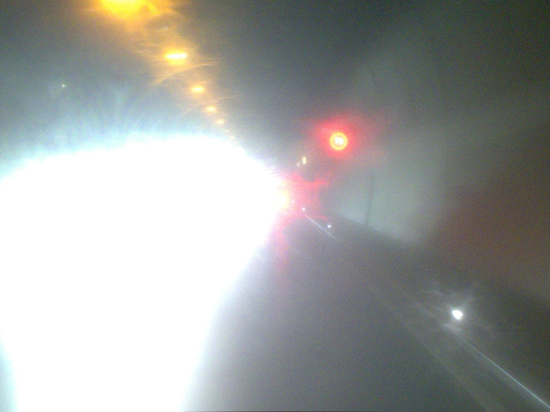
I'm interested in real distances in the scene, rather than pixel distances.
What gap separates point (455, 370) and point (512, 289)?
18.0 feet

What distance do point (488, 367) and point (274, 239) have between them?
25.5 m

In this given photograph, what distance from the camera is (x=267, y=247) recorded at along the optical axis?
34990 mm

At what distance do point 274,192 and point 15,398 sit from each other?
26.7m

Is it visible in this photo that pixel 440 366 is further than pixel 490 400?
Yes

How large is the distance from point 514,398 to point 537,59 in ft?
23.1

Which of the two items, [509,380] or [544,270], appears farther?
[544,270]

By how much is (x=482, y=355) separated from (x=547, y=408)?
8.42 ft

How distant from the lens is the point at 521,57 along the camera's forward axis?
1468 centimetres

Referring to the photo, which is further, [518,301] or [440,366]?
[518,301]

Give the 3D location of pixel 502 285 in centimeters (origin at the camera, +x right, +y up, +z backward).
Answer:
(292, -102, -1509)

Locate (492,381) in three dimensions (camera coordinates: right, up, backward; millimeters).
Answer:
(1626, -1304, -8796)

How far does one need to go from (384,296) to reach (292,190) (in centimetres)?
1936

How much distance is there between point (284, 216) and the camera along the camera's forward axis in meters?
34.9

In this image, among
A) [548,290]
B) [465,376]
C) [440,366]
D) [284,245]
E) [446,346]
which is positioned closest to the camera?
[465,376]

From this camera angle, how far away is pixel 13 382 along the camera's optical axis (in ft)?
29.5

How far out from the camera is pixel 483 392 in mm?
8352

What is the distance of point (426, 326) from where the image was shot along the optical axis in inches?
488

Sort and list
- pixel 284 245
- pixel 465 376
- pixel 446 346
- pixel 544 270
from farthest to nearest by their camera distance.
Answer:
pixel 284 245, pixel 544 270, pixel 446 346, pixel 465 376

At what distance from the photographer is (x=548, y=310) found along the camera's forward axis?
12403mm

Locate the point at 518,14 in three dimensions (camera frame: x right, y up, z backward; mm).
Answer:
(3060, 2392, -14783)

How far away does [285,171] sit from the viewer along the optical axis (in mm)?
35018

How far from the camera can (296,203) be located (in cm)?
3484
